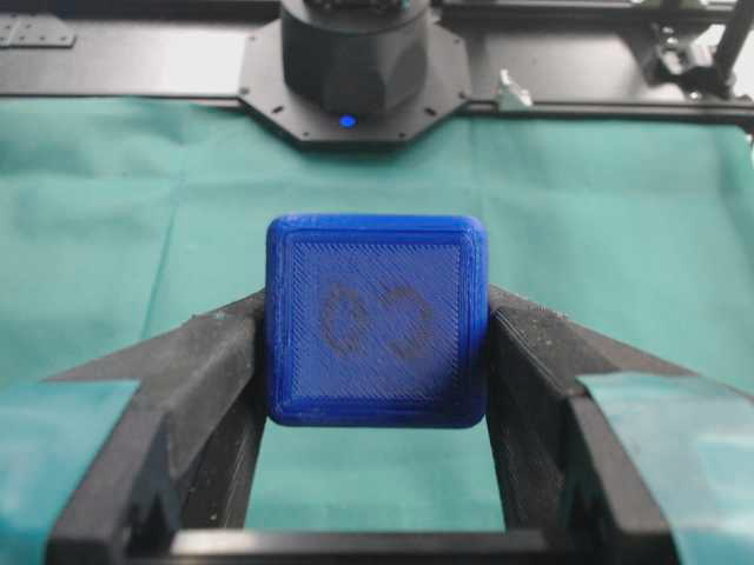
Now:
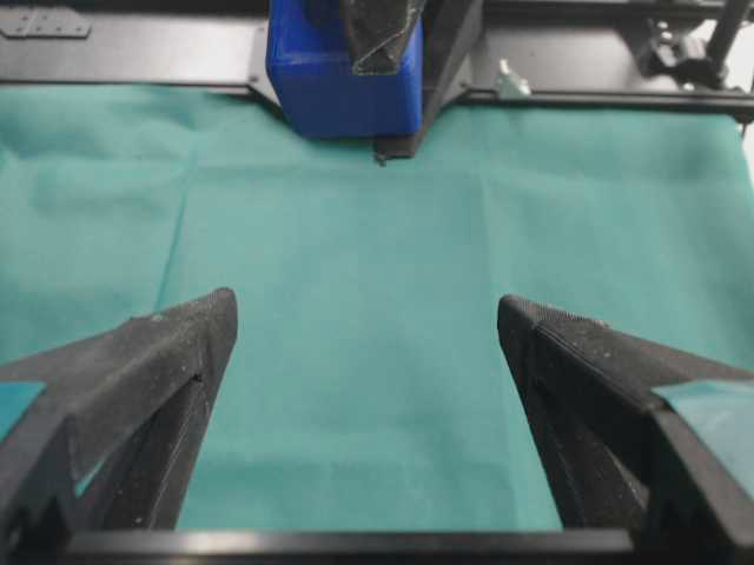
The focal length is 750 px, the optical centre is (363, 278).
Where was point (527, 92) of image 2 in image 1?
[528, 103]
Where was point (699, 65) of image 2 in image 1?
[706, 73]
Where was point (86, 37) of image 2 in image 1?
[71, 46]
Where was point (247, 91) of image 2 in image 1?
[238, 103]
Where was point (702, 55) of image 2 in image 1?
[710, 63]
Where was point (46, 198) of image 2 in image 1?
[28, 219]
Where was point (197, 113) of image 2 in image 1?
[185, 127]
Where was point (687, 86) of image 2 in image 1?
[694, 95]
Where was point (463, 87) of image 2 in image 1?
[462, 98]
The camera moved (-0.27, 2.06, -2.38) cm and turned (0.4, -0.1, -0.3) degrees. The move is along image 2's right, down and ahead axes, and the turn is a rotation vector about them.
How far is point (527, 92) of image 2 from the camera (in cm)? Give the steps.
In image 1: (528, 103)
Lens distortion: small
Corrected for the turn = (528, 103) rotated by (-0.4, 0.1, 0.3) degrees = (530, 109)
Disparity in y = 109 - 92 = 17 px
Pixels from centre = 109 - 278 = -169 px
Depth = (focal length × move down - pixels from centre × move ahead) / disparity = (750 × 2.06 - (-169) × (-2.38)) / 17 = (1545 - 402.22) / 17 = 1142.78 / 17 = 67.2 cm
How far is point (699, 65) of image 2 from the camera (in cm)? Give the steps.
In image 1: (706, 73)
Lens distortion: small
Corrected for the turn = (706, 73) rotated by (-0.4, 0.1, 0.3) degrees = (708, 80)
Disparity in y = 80 - 65 = 15 px
Pixels from centre = 80 - 278 = -198 px
Depth = (focal length × move down - pixels from centre × move ahead) / disparity = (750 × 2.06 - (-198) × (-2.38)) / 15 = (1545 - 471.24) / 15 = 1073.76 / 15 = 71.6 cm
